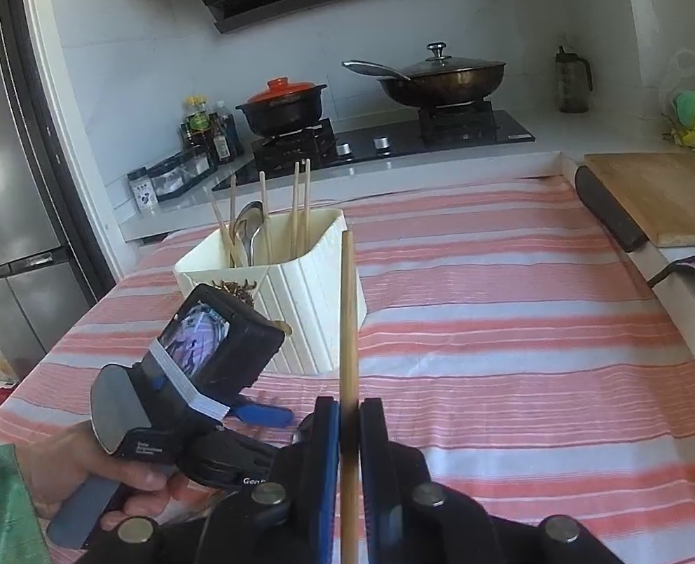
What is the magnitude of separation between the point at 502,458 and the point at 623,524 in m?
0.107

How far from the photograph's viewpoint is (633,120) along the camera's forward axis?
29.85 inches

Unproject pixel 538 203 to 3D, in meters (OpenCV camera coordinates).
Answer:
(0.318, -0.133, 0.660)

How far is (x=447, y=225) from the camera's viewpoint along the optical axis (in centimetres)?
65.2

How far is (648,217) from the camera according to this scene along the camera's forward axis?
1.279 ft

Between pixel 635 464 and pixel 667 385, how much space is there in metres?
0.091

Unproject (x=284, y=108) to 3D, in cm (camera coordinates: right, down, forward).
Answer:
(-15.8, -44.2, 102.3)

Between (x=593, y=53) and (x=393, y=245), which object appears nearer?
(x=393, y=245)

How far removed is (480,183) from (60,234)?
1.049m

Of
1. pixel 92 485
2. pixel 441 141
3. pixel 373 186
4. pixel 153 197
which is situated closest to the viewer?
pixel 92 485

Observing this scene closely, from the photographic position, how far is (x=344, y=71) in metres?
1.256

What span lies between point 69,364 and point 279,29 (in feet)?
3.868

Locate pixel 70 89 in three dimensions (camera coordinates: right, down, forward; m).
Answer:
(-0.669, -0.474, 0.809)

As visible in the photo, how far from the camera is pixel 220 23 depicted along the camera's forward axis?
1135 millimetres

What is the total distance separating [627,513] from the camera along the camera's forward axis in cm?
20.8

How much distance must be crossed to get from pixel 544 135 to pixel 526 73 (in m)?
0.448

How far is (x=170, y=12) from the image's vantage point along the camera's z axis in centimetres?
119.3

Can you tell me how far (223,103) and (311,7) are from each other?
1.456 feet

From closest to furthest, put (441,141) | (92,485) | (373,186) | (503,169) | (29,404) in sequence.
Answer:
1. (92,485)
2. (29,404)
3. (503,169)
4. (373,186)
5. (441,141)

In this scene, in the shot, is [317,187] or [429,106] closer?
[317,187]

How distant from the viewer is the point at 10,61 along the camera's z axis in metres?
0.714

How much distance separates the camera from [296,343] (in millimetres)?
402

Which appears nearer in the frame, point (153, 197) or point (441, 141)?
point (441, 141)
